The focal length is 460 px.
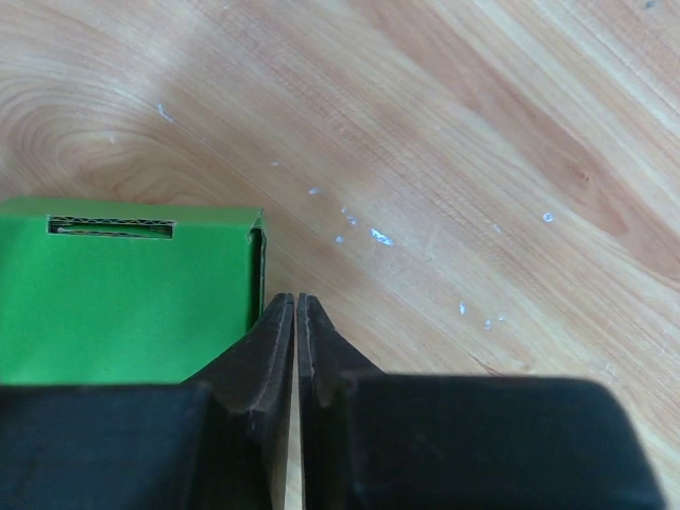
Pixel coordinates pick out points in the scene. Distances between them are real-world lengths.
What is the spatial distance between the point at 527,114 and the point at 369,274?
6.9cm

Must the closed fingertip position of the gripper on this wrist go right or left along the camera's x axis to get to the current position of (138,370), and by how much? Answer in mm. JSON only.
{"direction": "left", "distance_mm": 40}

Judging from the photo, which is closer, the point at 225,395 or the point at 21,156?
the point at 225,395

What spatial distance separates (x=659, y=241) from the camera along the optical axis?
15.8 centimetres

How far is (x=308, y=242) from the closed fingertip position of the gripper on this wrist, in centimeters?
2.4

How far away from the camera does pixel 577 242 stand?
0.514ft

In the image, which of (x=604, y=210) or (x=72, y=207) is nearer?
(x=72, y=207)

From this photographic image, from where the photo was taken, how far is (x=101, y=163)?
0.139m

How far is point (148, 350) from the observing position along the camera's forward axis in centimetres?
13.0

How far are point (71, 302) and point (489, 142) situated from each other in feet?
0.439

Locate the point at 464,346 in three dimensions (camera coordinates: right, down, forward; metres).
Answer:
(0.043, 0.032, 0.164)

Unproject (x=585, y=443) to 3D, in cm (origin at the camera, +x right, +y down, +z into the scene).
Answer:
(1.7, 1.3, 3.3)

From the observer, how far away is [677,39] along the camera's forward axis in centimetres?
14.1

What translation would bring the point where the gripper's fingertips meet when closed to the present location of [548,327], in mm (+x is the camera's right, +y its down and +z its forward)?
(92, 8, 16)

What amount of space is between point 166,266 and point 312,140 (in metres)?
0.058

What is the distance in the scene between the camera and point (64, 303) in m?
0.124

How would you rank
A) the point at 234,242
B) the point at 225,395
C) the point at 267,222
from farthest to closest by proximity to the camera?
the point at 267,222 → the point at 234,242 → the point at 225,395

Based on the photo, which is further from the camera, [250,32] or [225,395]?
[250,32]

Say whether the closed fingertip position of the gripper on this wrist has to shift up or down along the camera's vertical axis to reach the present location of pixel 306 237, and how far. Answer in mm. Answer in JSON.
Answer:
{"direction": "up", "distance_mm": 23}

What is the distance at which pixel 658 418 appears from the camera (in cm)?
17.7

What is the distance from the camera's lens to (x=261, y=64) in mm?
134

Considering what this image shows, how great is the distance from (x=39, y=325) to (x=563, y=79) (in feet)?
0.563

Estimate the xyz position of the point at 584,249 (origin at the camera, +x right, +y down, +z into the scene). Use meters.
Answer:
(0.080, -0.002, 0.157)

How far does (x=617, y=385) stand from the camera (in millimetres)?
172

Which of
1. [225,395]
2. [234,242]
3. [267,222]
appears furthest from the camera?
[267,222]
